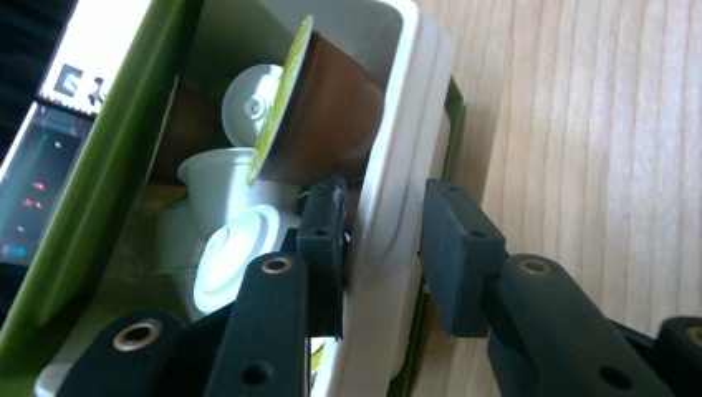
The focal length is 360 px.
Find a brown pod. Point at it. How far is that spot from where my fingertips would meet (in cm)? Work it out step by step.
Where the fingertips would meet: at (381, 222), depth ≈ 11.4 cm
Brown pod: at (323, 144), depth ≈ 9.5 cm
Ahead = object depth - fingertip depth = 9.5 - 11.4 = -1.9 cm
Right of the fingertips ≈ -1.7 cm
Down from the fingertips ≈ -2.2 cm
Straight-line distance = √(ahead² + right² + down²) = √((-1.9)² + (-1.7)² + (-2.2)²) = 3.4 cm
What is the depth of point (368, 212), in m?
0.09
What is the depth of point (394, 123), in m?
0.10
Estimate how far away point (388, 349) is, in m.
0.09
